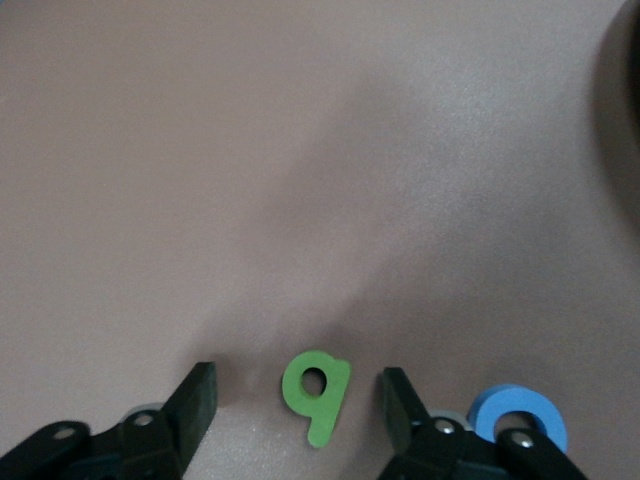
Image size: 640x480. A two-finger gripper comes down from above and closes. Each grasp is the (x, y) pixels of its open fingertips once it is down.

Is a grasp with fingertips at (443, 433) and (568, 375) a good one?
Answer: Yes

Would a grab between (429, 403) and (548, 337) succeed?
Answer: No

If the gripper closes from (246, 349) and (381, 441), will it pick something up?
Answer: Yes

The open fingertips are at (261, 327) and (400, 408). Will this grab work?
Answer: No

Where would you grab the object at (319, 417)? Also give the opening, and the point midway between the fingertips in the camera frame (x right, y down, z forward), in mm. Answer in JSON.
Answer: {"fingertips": [[279, 441], [350, 336]], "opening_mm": 49, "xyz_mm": [-3, 57, 152]}

